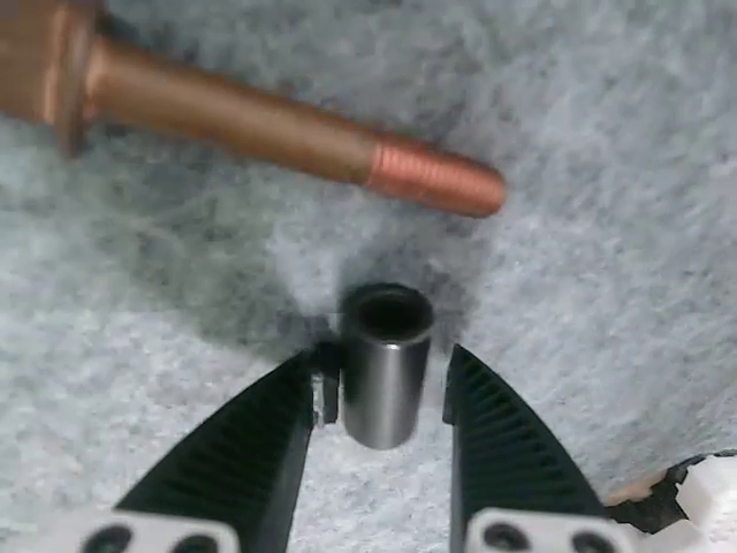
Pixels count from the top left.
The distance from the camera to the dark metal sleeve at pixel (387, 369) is 9.8cm.
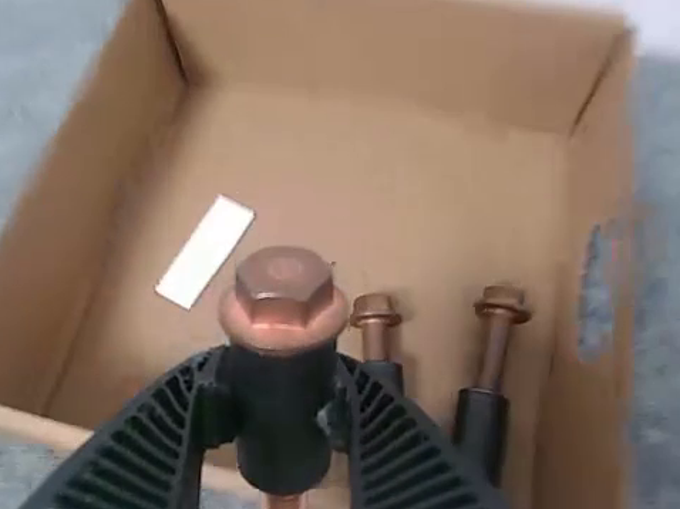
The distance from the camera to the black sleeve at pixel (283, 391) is 11.4cm.
